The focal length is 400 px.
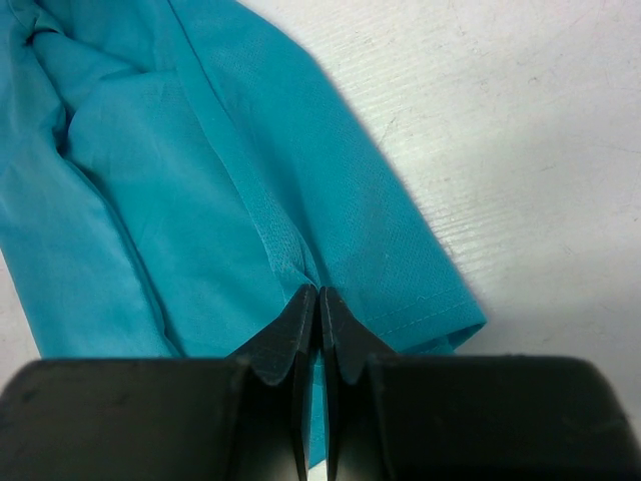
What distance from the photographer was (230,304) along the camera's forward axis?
212mm

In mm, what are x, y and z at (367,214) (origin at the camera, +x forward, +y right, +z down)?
(182, 22, -11)

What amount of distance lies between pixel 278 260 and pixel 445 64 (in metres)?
0.12

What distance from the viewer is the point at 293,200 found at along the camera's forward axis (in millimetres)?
195

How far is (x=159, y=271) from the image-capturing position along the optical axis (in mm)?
233

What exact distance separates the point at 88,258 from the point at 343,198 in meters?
0.18

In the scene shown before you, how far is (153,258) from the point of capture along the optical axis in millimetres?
235

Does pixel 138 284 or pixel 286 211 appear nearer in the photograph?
pixel 286 211

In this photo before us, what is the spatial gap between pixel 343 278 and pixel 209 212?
8.9 cm

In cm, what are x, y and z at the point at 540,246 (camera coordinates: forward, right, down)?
(16.1, 9.1, 0.3)

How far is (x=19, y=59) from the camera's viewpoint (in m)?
0.28

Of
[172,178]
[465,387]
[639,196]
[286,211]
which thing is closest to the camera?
[465,387]

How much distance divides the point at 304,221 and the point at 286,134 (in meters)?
0.05

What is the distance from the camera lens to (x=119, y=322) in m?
0.24

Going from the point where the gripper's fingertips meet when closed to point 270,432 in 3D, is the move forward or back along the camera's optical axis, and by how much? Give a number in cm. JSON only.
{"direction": "back", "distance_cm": 9.6}

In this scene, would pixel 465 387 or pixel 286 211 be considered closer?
pixel 465 387

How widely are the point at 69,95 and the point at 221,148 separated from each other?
0.14 m

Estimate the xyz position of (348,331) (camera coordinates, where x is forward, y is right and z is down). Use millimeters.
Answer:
(96, 7, 22)

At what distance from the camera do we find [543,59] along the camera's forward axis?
0.17m

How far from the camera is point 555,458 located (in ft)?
0.09

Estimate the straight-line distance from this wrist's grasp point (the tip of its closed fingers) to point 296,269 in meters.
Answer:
0.03

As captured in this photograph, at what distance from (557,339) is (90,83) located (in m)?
0.31

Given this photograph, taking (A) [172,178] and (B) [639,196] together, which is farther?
(A) [172,178]

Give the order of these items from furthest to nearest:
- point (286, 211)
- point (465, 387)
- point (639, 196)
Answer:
point (286, 211)
point (639, 196)
point (465, 387)

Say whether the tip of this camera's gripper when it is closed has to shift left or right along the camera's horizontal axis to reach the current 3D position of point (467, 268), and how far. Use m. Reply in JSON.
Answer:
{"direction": "right", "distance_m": 0.068}

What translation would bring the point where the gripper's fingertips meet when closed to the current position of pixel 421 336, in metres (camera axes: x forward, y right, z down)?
(0.020, 0.047, 0.023)

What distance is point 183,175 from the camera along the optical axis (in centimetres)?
22.7
